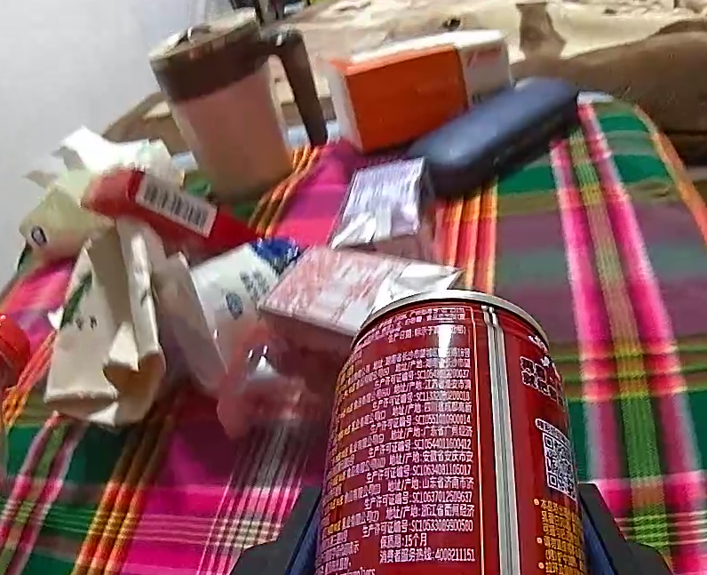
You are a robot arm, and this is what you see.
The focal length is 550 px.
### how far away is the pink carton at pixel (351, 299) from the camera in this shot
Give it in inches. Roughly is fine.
7

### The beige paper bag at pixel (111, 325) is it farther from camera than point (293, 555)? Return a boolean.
True

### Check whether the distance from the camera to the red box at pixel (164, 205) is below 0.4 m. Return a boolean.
True

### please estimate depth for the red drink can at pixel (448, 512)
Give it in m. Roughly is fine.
0.07

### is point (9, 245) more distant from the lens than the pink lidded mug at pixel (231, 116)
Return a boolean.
True

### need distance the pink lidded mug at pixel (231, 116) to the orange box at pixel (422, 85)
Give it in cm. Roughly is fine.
14

